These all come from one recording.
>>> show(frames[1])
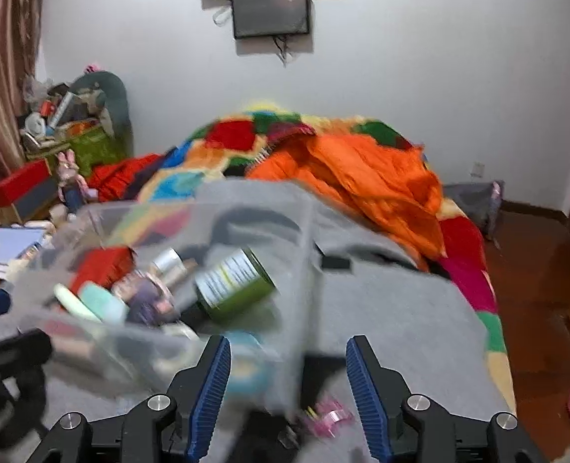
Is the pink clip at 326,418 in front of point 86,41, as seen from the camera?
Yes.

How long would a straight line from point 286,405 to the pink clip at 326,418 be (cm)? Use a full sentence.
The real-world distance between point 286,405 and the pink clip at 326,418 is approximately 3.1 cm.

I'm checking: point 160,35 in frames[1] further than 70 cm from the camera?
Yes.

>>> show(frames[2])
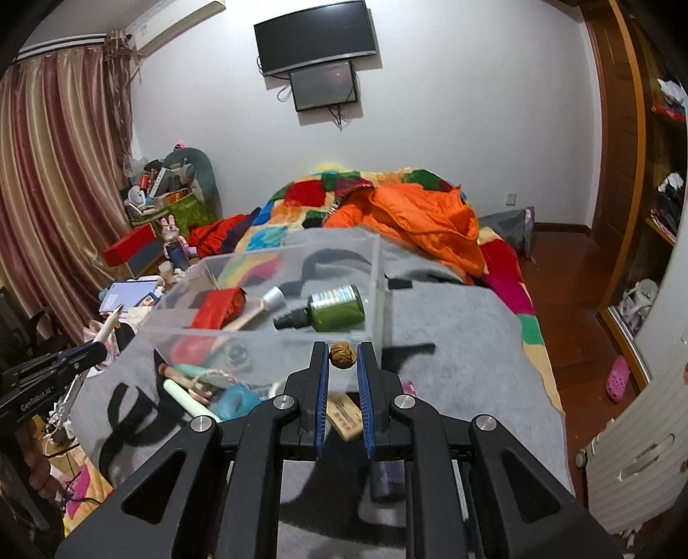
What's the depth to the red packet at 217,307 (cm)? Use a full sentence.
The camera is separated from the red packet at 217,307 by 32.7 cm.

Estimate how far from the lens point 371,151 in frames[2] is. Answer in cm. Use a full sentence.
The camera is separated from point 371,151 in frames[2] by 158.8 cm.

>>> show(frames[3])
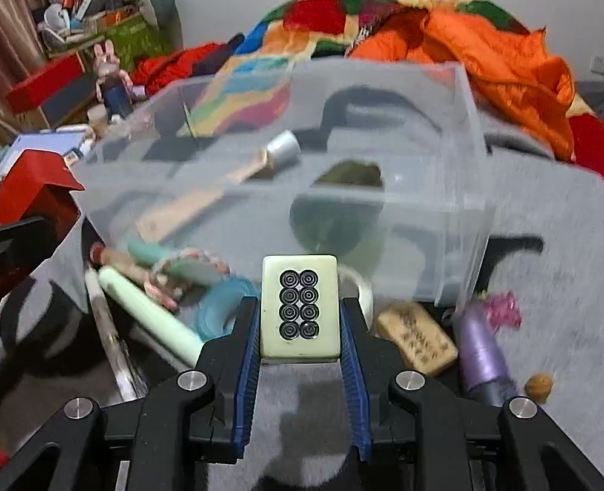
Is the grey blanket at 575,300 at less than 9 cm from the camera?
No.

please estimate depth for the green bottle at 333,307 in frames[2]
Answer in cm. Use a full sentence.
The green bottle at 333,307 in frames[2] is at a depth of 26.3 cm.

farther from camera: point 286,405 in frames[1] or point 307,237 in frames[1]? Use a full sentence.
From the camera's viewpoint, the farther of point 286,405 in frames[1] and point 307,237 in frames[1] is point 307,237 in frames[1].

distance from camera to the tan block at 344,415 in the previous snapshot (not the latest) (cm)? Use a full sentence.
The depth at the tan block at 344,415 in the previous snapshot (not the latest) is 19.1 cm.

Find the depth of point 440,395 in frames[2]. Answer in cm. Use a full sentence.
Point 440,395 in frames[2] is at a depth of 19.9 cm.

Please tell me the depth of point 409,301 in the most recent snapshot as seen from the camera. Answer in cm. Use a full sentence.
The z-distance from the camera to point 409,301 in the most recent snapshot is 19.2 cm.

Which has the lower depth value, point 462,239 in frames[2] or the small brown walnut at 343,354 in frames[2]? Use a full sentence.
Between point 462,239 in frames[2] and the small brown walnut at 343,354 in frames[2], the lens is nearest to the small brown walnut at 343,354 in frames[2].

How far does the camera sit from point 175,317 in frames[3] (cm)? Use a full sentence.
The distance from the camera to point 175,317 in frames[3] is 20.2 cm.

